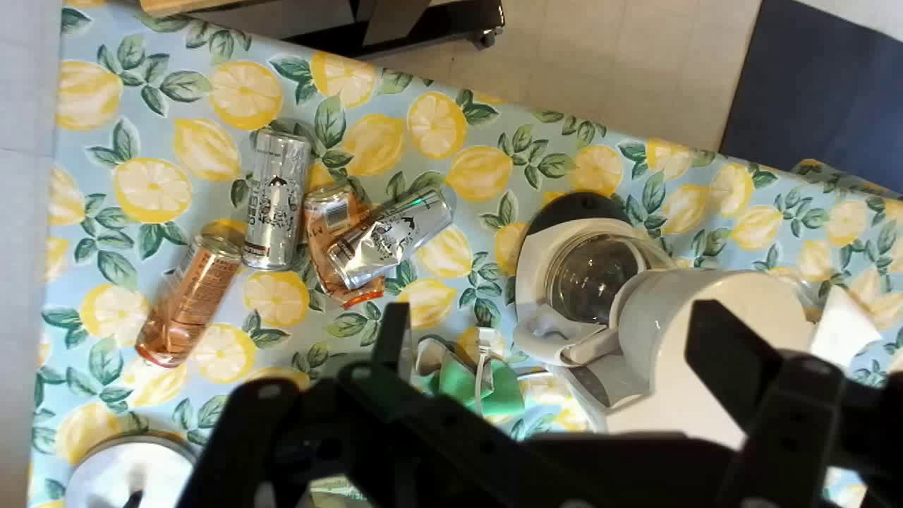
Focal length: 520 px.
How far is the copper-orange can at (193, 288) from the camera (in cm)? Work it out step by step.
Real span ≈ 16.2 cm
Opposite edges: (154, 362), (222, 237)
Apparent span = √((222 - 154)² + (362 - 237)²) = 142 px
Depth = focal length · real span / apparent span = 520 · 16.2 / 142 = 59.3 cm
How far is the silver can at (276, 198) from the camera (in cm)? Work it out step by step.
Real span ≈ 15.3 cm
Opposite edges: (269, 269), (284, 133)
Apparent span = √((284 - 269)² + (269 - 133)²) = 137 px
Depth = focal length · real span / apparent span = 520 · 15.3 / 137 = 58.1 cm
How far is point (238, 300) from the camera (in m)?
0.639
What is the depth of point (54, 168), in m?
0.565
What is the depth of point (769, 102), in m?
1.690
